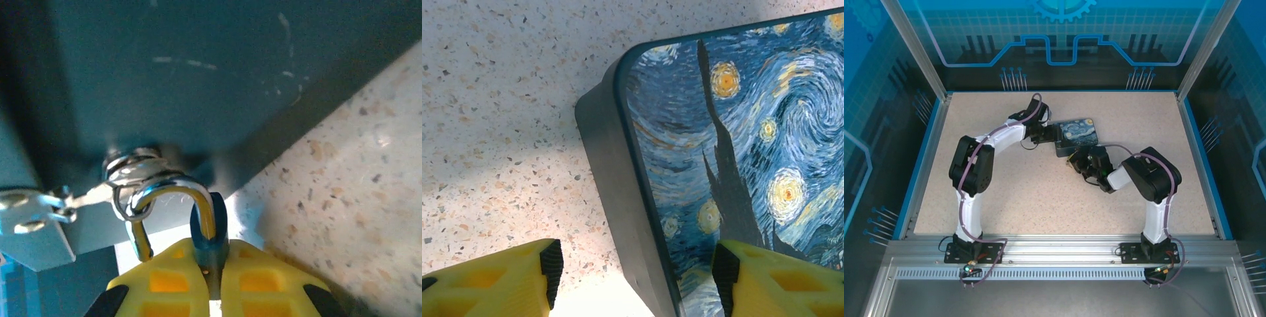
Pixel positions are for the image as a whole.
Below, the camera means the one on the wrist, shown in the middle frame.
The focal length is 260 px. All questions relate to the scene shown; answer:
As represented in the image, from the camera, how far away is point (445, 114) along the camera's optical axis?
0.385 feet

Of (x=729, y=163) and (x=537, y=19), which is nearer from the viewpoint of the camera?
(x=729, y=163)

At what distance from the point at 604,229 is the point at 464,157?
0.268 feet

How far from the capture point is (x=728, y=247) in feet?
0.266

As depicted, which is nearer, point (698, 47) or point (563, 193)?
point (698, 47)

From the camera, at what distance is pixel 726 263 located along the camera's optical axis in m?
0.082

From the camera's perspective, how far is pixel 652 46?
7.6 cm

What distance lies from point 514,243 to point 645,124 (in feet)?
0.333

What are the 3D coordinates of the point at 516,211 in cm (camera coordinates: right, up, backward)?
(-6.0, -2.8, -13.2)

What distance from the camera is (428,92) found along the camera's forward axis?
0.114 metres

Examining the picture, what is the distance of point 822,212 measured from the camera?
4.33 inches

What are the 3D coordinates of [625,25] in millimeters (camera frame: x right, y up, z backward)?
(-4, 78, -150)

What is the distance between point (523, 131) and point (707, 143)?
3.67 inches

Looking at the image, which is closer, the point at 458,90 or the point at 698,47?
the point at 698,47

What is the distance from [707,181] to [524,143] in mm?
94

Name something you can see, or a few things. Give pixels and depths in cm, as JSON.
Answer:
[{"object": "speckled beige bench", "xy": [501, 99], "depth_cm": 12.6}]

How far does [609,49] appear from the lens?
5.79 inches

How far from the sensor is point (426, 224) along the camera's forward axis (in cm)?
11.7
